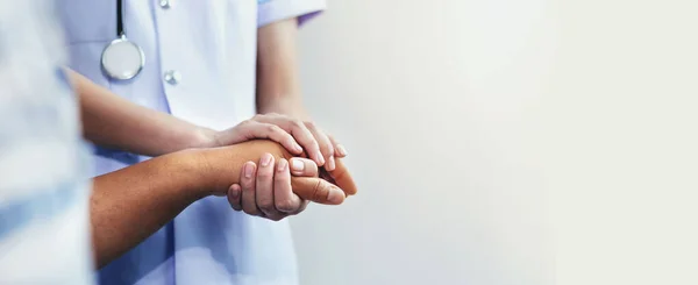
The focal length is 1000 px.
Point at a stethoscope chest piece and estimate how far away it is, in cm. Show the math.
Pixel: (122, 59)
Edge pixels: (101, 63), (144, 56)
Size in the image = √((144 − 101)² + (63 − 56)²) = 44 px
Real size ≈ 4.5 cm
Distance from the camera = focal length × real size / size in the image = 1000 × 4.5 / 44 = 102.3 cm
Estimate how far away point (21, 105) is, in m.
0.529
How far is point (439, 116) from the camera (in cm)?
134.1
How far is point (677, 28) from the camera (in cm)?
135.5
